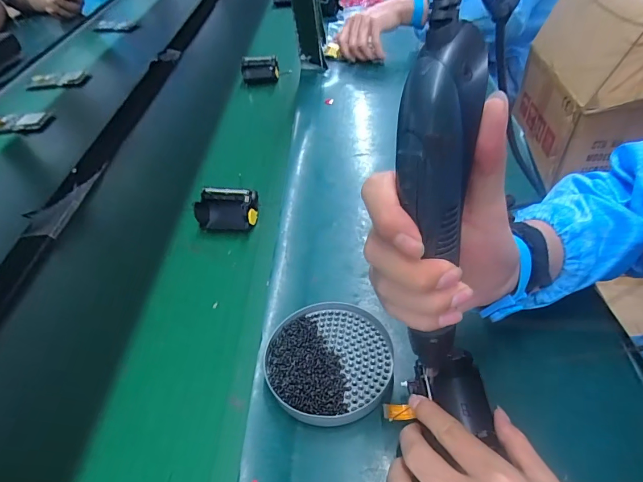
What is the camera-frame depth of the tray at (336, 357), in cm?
34.9
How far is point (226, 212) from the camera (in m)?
0.468
